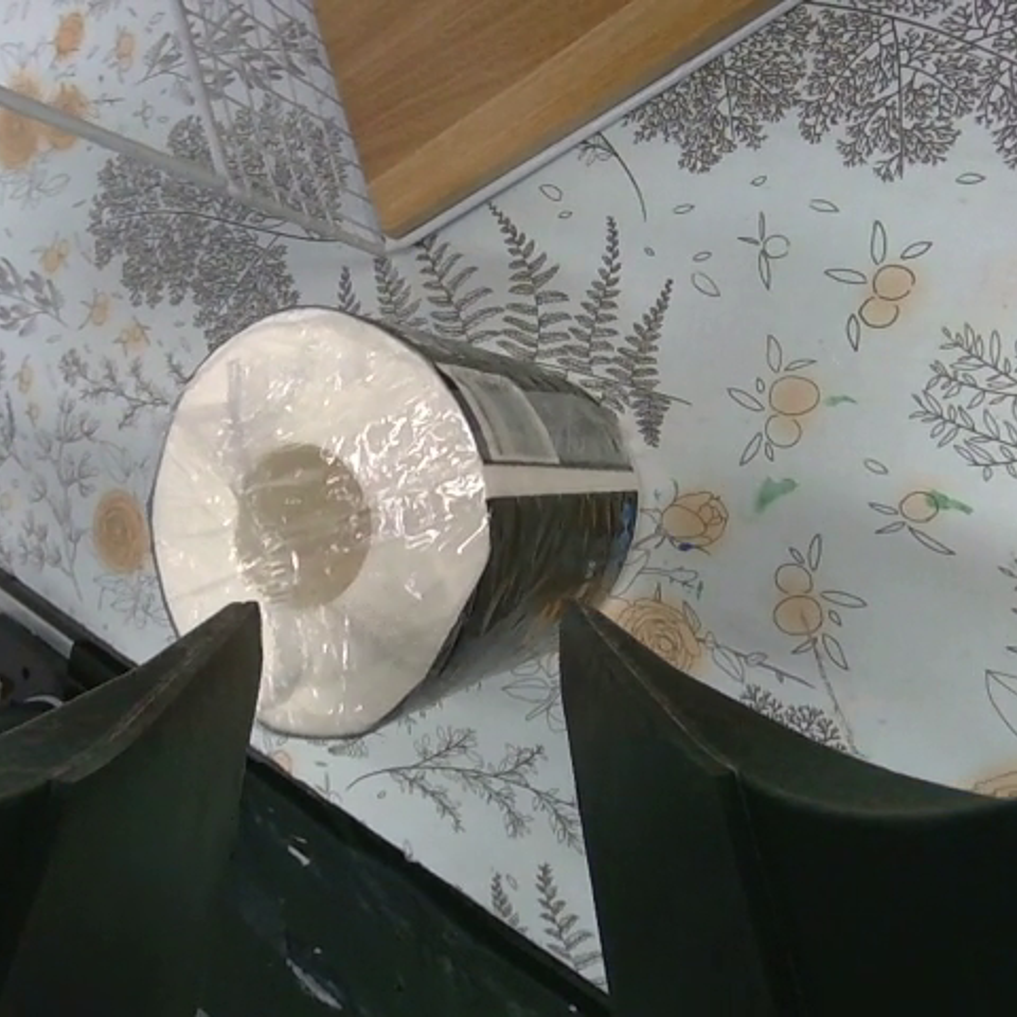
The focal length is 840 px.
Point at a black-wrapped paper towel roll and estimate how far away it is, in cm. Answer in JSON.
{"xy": [412, 496], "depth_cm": 17.5}
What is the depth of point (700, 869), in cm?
7.6
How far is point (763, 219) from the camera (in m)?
0.230
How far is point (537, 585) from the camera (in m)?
0.195
